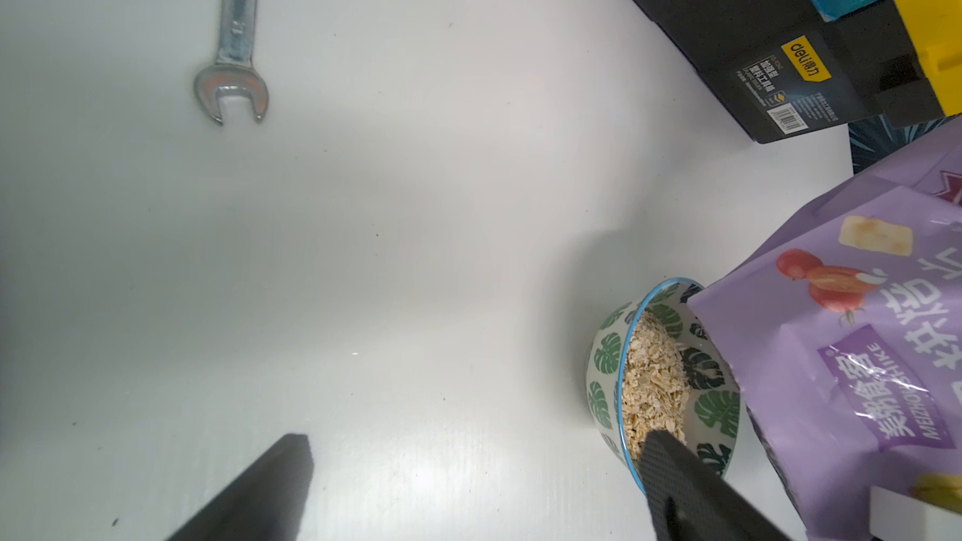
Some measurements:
**With image rows numbered from the top starting at zero, is the row number of the steel wrench at pixel (228,76) smaller than that of the lilac pouch at pixel (847,324)?
(A) yes (B) no**
(A) yes

**Suppose a gust pushed the steel wrench at pixel (228,76) rightward in the camera's view. Would that bring it nearer to the lilac pouch at pixel (847,324) side to side?
(A) yes (B) no**
(A) yes

**Which edge of the image, right or left, is the steel wrench at pixel (228,76) closer to than the gripper is?
(A) left (B) right**
(A) left

**Drag the lilac pouch at pixel (847,324) horizontally toward the nearest side edge of the frame. Which of its sides is at the back, right or left?
(A) left (B) right**
(A) left

**To get the bowl at pixel (714,405) out of the picture by the longest sideways route, do I slide it right or left?
(A) right (B) left**
(B) left

